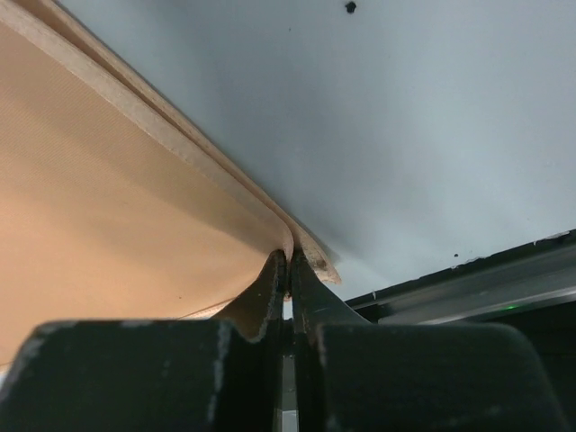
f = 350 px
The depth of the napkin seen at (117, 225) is fifteen centimetres.
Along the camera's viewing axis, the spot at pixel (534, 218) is twelve centimetres out.
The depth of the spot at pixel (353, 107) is nine centimetres.
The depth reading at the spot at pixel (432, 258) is fourteen centimetres.
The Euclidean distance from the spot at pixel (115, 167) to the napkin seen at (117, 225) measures four centimetres.
